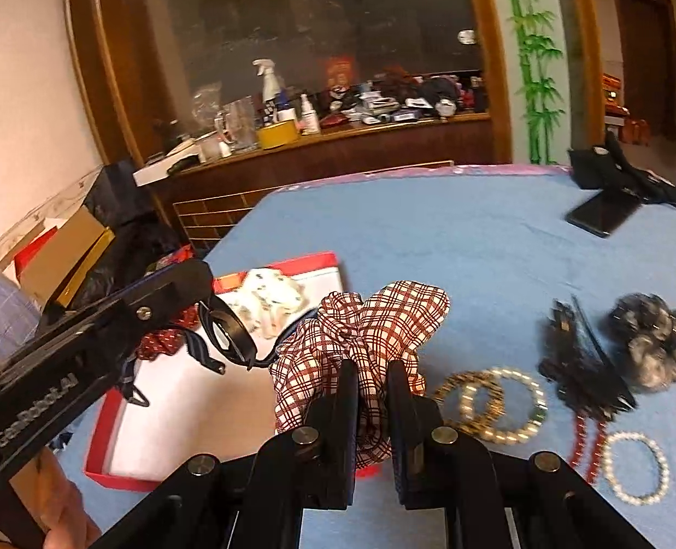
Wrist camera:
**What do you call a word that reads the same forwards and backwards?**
A palindrome

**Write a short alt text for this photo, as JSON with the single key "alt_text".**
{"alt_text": "A black gripper holds a checked scrunchie above a blue table with bracelets and hair accessories."}

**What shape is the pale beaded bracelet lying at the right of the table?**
It is roughly a round ring.

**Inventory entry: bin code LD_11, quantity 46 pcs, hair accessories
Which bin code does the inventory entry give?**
The entry gives the bin code LD_11.

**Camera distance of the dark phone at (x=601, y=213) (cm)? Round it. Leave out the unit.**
37

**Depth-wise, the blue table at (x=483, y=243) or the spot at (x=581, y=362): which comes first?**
spot at (x=581, y=362)

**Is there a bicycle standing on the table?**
No, there is no bicycle on the table.

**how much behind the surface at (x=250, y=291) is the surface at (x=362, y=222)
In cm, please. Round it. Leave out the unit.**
17

